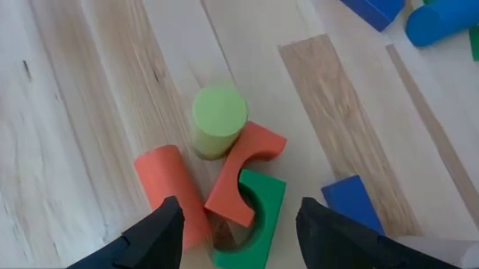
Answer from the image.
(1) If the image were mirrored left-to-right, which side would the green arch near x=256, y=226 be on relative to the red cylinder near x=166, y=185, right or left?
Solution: left
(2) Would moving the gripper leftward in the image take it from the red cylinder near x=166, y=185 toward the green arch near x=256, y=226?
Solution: no
